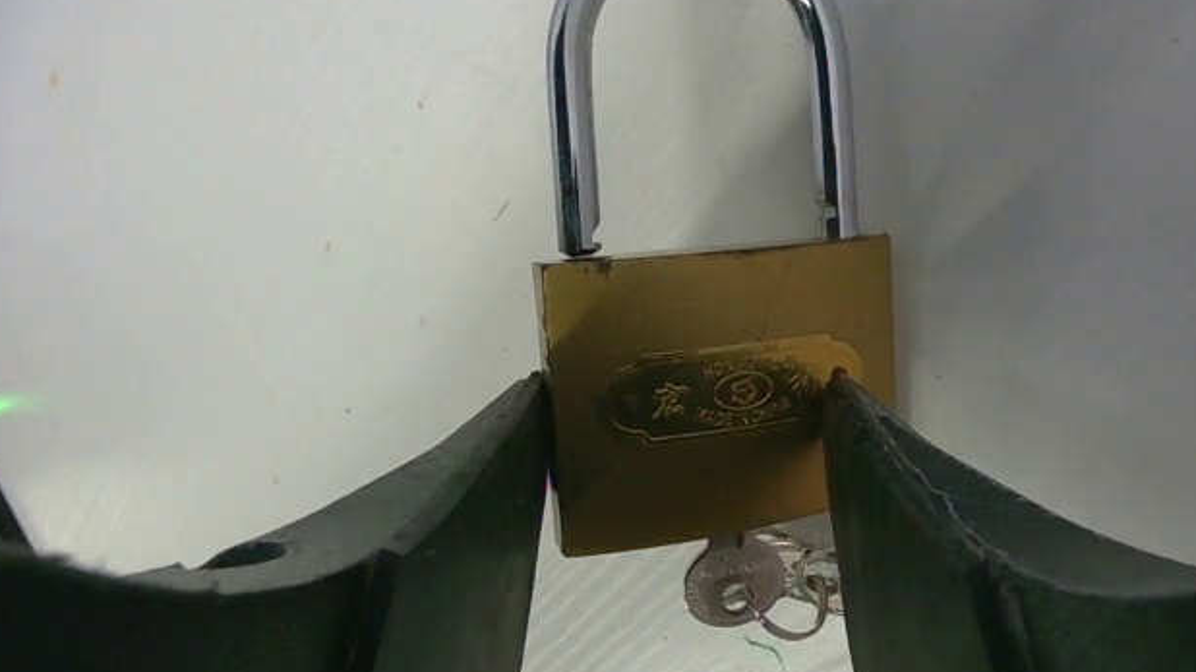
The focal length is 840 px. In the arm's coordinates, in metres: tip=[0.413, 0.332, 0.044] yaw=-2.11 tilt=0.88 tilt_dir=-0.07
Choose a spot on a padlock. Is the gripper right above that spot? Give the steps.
Padlock: at (701, 341)
Spot straight below the gripper: (685, 395)
Gap right in the image ~ 0.002 m
Gap up in the image ~ 0.010 m
Image right, in the arm's axes = (cos(yaw), sin(yaw)) = (cos(-2.11), sin(-2.11)) = (-0.513, -0.858)
Image up, in the arm's axes = (-sin(yaw), cos(yaw)) = (0.858, -0.513)
Move = gap right * image right + gap up * image up = 0.002 * (-0.513, -0.858) + 0.010 * (0.858, -0.513) = (0.008, -0.007) m
New position = tip + move = (0.413, 0.332) + (0.008, -0.007) = (0.421, 0.325) m
Distance to move = sqrt(0.008**2 + (-0.007)**2) = 0.011 m
Lined up (within 0.02 m)? 0.011 < 0.02, so yes
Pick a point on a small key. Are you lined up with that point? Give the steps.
Small key: at (736, 587)
Spot straight below the gripper: (685, 395)
Gap right in the image ~ 0.002 m
Gap up in the image ~ -0.043 m
Image right, in the arm's axes = (cos(yaw), sin(yaw)) = (cos(-2.11), sin(-2.11)) = (-0.513, -0.858)
Image up, in the arm's axes = (-sin(yaw), cos(yaw)) = (0.858, -0.513)
Move = gap right * image right + gap up * image up = 0.002 * (-0.513, -0.858) + (-0.043) * (0.858, -0.513) = (-0.038, 0.020) m
New position = tip + move = (0.413, 0.332) + (-0.038, 0.020) = (0.375, 0.352) m
Distance to move = sqrt((-0.038)**2 + 0.020**2) = 0.043 m
Lined up (within 0.02 m)? 0.043 >= 0.02, so no
